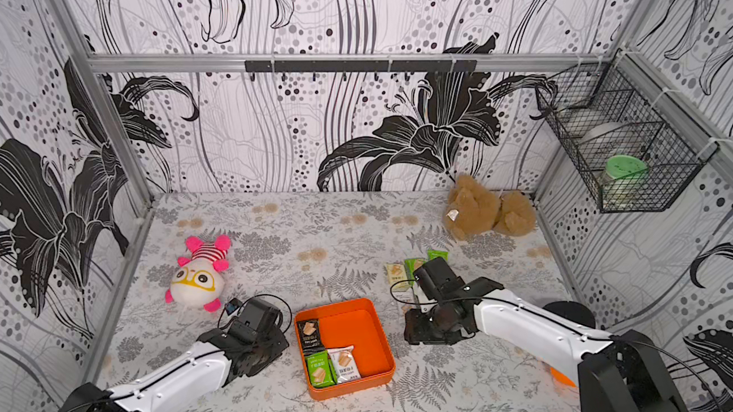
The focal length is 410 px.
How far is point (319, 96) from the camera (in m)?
1.034
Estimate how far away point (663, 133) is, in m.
0.779
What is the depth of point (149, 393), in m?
0.487
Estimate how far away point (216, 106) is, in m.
1.048
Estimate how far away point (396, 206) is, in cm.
121.1
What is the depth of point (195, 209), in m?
1.208
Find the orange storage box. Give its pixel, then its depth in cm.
(347, 347), 90.3 cm
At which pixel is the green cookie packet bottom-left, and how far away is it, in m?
(322, 373), 0.861 m
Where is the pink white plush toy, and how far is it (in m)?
(197, 280), 0.960 m
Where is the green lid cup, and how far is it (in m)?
(621, 169), 0.803 m
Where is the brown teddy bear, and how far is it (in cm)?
(472, 209), 107.0 cm
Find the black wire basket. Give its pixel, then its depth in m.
(630, 140), 0.805 m
